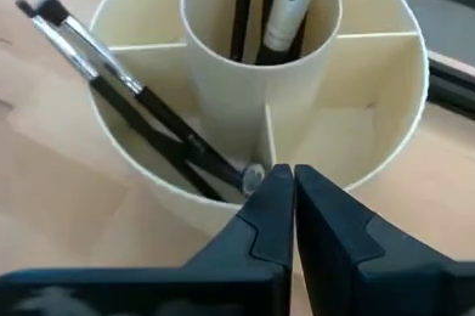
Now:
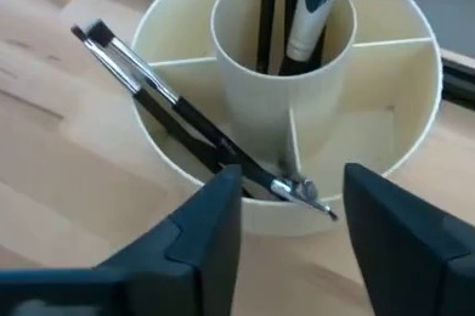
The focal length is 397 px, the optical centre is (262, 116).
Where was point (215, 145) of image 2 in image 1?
[182, 140]
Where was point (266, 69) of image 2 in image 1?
[241, 59]
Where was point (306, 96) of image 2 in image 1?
[284, 89]
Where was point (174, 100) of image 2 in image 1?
[137, 89]
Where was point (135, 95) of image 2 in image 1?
[92, 82]
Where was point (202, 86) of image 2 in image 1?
[168, 75]
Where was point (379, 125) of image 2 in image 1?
[357, 124]
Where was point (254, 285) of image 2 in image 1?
hidden
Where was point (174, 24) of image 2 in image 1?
[139, 7]
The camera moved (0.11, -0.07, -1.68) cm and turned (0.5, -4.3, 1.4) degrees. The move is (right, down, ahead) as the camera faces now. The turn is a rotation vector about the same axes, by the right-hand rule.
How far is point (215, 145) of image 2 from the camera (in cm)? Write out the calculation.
Same point in image 1: (182, 140)
Lens distortion: small
With the camera's turn undone = (182, 140) rotated by (-0.5, 4.3, -1.4) degrees = (213, 145)
Shift in x = 213 − 215 = -2 px, too small to triangulate
Depth by eye ≈ 18.5 cm
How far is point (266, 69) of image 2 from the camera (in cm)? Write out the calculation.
Same point in image 1: (241, 59)
Lens distortion: small
With the camera's turn undone = (241, 59) rotated by (-0.5, 4.3, -1.4) degrees = (269, 63)
Shift in y = 63 − 69 = -6 px, too small to triangulate
Depth by eye ≈ 20.4 cm
